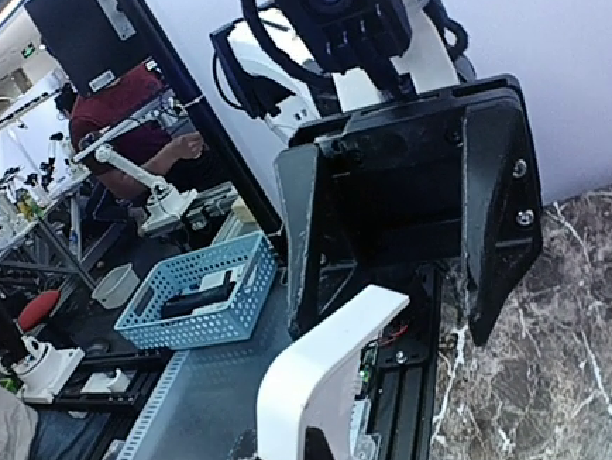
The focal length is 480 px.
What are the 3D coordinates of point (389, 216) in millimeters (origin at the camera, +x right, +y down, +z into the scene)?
(36, -6, 204)

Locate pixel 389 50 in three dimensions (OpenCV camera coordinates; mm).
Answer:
(28, -59, 151)

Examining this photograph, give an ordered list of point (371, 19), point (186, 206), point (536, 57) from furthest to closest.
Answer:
point (186, 206)
point (536, 57)
point (371, 19)

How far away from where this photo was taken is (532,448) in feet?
1.351

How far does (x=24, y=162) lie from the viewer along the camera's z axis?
3291mm

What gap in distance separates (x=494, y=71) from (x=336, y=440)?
660mm

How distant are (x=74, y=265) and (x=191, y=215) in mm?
2181

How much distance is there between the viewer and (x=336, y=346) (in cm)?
8.5

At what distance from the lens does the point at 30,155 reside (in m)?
3.350

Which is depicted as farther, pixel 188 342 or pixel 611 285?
pixel 188 342

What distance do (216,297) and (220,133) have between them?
0.313m

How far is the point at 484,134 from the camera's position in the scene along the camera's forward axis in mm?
154

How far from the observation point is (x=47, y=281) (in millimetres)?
3170

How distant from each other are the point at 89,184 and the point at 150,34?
3027mm

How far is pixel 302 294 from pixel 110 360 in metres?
0.884

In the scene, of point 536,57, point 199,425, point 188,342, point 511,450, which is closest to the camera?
point 511,450

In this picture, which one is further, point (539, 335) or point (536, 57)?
point (536, 57)

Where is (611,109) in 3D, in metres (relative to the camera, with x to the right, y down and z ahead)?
(0.463, -0.174, 0.615)

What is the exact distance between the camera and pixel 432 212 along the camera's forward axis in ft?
0.649

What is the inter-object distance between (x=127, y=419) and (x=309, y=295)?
2.445 ft

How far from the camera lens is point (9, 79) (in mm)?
3725

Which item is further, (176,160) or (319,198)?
(176,160)

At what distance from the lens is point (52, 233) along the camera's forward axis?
308.4 centimetres
